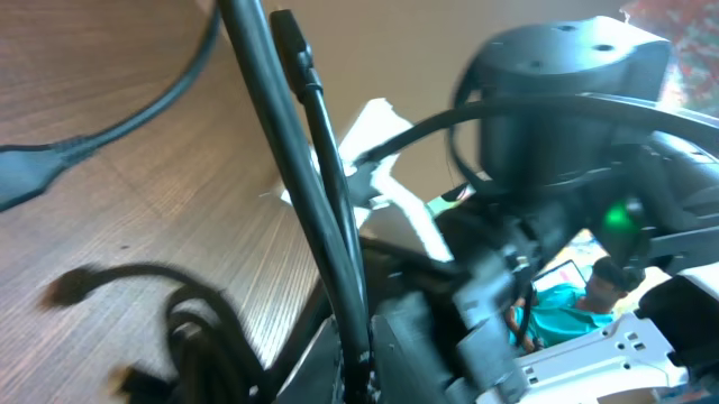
Question: Is the spot at pixel (613, 58) set back farther from the camera than the spot at pixel (474, 204)? (Y/N)
Answer: N

Question: Please tell me the depth of the spot at pixel (545, 37) as seen from the camera.
Answer: 0.159 m

Question: Depth check: is the spot at pixel (65, 363) in front of the spot at pixel (44, 119) from the camera's point of view? (Y/N)
Answer: Y

Question: Tell me if the spot at pixel (261, 72) is nearer to the camera than 0.04 m. (Y/N)
Answer: N

Question: Along the viewing direction, how far away is the spot at pixel (91, 63)?
Answer: 0.397 m

Question: If you measured straight from the spot at pixel (44, 119) to the spot at pixel (261, 72) with a ruler, what would you get?
Answer: 0.374 m

Question: The spot at pixel (474, 204) is how far from the spot at pixel (545, 37)?
Answer: 0.083 m

